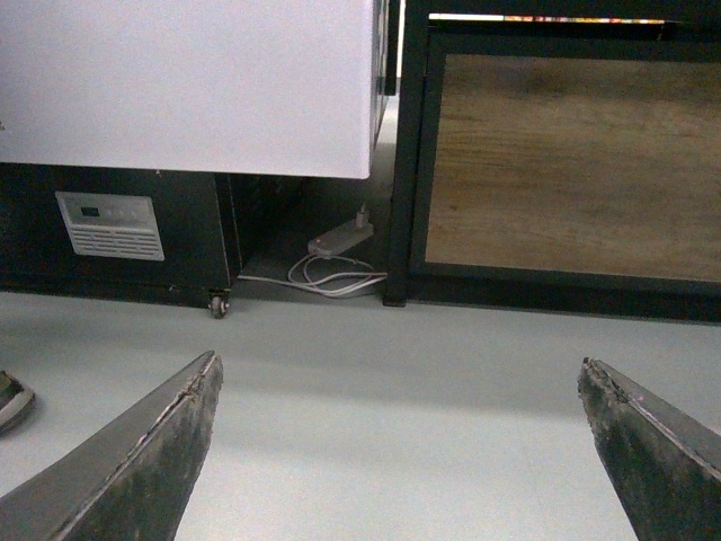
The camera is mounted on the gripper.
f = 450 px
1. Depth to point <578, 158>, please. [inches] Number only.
34
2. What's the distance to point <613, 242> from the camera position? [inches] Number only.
37
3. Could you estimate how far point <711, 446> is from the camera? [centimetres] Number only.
7
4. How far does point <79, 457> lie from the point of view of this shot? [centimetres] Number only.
7
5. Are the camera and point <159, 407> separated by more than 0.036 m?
yes
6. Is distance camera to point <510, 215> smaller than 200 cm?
yes
